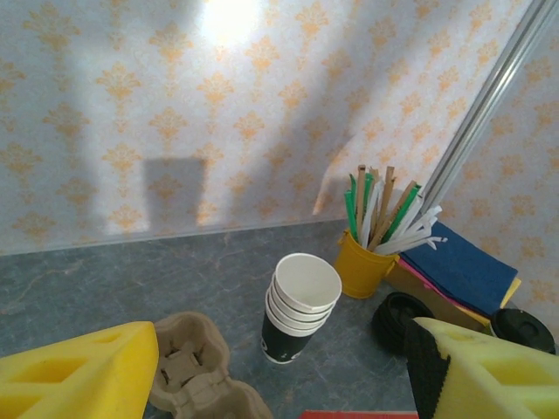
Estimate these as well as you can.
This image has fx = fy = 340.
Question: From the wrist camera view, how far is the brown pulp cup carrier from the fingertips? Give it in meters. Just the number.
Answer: 0.356

